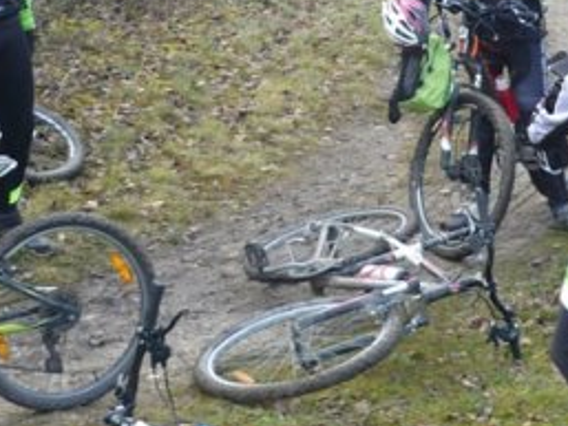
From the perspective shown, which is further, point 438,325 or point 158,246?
point 158,246

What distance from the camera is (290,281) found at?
7.59 meters

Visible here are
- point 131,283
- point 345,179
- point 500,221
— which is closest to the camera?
point 131,283

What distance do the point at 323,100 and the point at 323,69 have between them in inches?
37.1

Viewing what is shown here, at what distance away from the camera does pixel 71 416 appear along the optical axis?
21.9ft

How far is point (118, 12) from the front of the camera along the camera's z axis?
48.0ft

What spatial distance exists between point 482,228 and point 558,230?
4.32ft

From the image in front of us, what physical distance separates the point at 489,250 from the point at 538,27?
69.3 inches

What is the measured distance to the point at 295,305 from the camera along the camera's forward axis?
7057mm

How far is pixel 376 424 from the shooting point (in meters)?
6.41

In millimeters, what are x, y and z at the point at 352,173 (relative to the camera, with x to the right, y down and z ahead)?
(474, -274, 10544)

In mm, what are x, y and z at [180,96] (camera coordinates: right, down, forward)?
(-793, -905, 11862)

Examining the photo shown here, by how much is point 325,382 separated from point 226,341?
1.82 feet

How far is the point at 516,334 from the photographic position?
686cm

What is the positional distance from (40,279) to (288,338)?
43.0 inches

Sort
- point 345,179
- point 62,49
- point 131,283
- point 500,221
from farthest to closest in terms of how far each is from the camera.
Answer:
point 62,49, point 345,179, point 500,221, point 131,283

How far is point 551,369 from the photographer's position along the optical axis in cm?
679

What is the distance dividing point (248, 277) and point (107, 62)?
5.04 m

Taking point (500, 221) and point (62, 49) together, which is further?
point (62, 49)

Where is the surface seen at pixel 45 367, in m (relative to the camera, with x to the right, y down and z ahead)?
(-1.01, 0.66, 6.74)

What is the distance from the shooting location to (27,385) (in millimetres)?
6696

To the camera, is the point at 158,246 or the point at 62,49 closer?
the point at 158,246

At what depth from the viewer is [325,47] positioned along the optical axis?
45.4 ft
